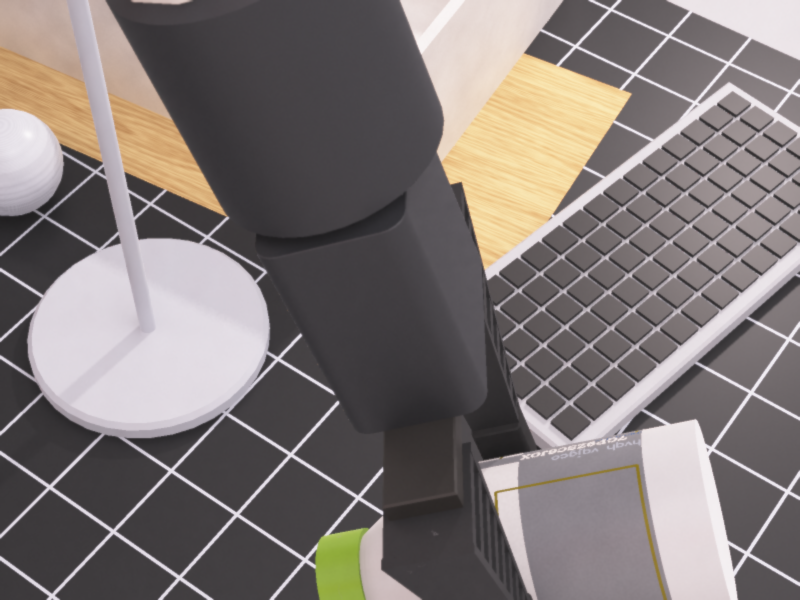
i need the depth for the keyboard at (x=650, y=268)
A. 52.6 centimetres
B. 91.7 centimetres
B
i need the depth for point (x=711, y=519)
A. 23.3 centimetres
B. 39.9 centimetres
B
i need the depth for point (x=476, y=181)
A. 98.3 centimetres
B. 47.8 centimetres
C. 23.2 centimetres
A
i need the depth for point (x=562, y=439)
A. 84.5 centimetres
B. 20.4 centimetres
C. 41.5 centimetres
A
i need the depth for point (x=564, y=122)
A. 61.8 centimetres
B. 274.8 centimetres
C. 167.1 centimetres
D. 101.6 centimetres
D
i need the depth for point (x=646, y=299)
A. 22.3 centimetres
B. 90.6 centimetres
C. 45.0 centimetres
B
